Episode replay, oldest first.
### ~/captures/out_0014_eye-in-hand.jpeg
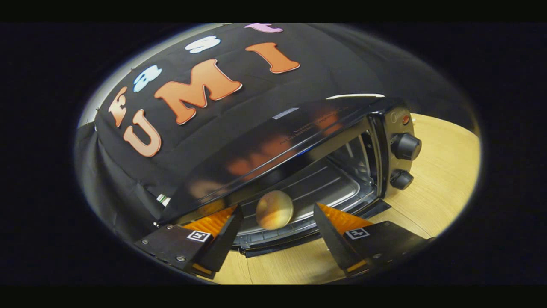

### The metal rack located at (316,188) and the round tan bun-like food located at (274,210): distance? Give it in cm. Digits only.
8.4

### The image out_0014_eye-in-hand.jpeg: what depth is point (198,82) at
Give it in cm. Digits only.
49.1

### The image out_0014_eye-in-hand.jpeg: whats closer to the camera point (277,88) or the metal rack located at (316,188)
metal rack located at (316,188)

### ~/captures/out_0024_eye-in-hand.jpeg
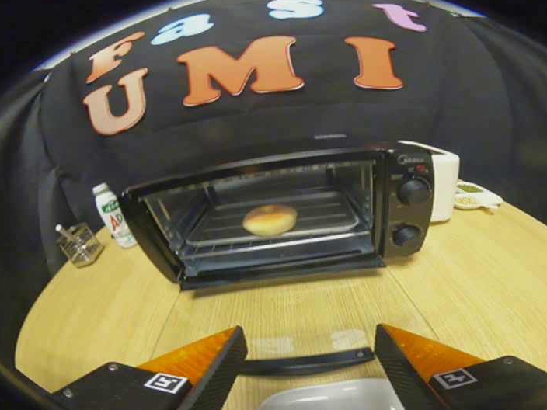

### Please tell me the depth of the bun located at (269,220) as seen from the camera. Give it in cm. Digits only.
32.5

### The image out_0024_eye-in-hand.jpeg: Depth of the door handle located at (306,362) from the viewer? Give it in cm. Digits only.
19.3

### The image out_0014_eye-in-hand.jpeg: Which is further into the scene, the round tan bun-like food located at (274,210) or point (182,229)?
round tan bun-like food located at (274,210)

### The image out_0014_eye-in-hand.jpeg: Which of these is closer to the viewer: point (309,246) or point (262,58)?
point (309,246)

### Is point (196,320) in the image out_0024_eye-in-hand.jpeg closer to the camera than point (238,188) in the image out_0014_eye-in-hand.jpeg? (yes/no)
No.

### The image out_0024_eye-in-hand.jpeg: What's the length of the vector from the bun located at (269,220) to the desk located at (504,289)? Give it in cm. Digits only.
36.1

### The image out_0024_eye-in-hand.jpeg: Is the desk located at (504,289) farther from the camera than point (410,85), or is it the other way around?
point (410,85)

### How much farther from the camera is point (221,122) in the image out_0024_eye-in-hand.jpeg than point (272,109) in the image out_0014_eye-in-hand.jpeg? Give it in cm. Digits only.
16.2

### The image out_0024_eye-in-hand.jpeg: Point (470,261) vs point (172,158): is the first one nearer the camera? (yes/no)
Yes.

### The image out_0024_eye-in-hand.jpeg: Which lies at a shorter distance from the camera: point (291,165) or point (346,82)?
point (291,165)

